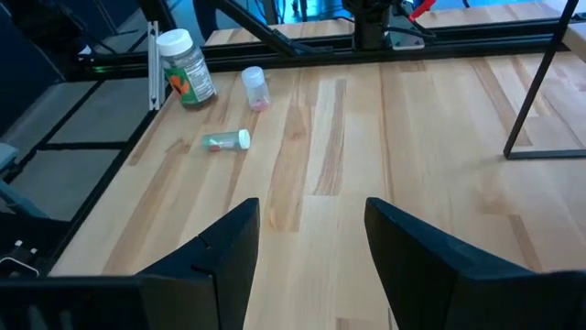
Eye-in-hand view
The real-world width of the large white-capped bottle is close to 6 cm.
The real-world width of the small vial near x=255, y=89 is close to 3 cm.
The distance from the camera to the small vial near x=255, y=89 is 44 cm.
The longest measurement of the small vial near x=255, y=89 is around 6 cm.
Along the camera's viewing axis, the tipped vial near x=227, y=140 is 41 cm out.
